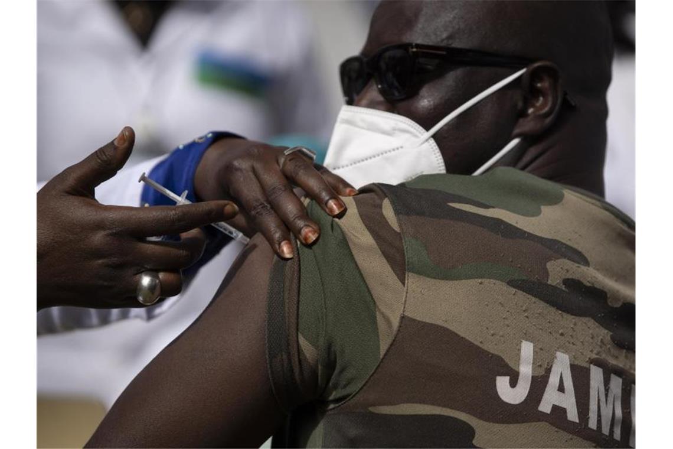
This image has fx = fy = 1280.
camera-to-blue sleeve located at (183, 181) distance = 99 centimeters
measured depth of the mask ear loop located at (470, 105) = 99 centimeters
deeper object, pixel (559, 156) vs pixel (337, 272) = pixel (559, 156)
